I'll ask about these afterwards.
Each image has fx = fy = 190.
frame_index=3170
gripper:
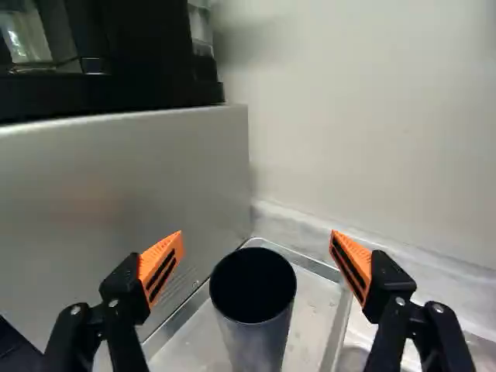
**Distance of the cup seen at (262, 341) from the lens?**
~16.5 cm

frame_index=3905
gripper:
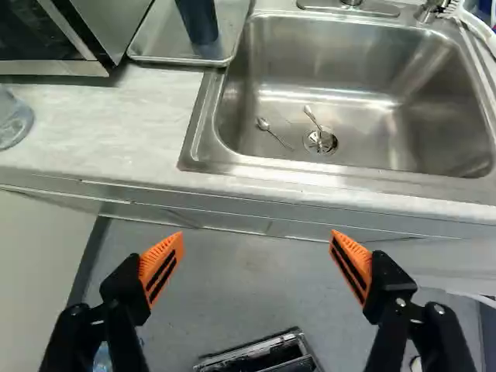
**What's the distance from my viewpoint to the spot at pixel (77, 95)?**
~39.1 cm

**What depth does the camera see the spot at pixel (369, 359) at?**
~7.9 cm

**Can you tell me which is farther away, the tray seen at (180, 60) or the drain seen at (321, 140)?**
The drain

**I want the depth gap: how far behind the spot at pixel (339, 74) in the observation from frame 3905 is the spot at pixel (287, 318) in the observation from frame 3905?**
~39.5 cm

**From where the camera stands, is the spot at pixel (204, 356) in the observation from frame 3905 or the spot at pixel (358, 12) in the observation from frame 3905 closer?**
The spot at pixel (358, 12) in the observation from frame 3905

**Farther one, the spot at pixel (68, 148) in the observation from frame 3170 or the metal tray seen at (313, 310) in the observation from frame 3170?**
The metal tray seen at (313, 310) in the observation from frame 3170

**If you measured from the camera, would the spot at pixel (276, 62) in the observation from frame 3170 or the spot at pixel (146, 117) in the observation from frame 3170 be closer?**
The spot at pixel (146, 117) in the observation from frame 3170

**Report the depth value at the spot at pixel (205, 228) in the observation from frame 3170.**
~30.9 cm

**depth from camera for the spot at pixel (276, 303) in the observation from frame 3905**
~94.2 cm

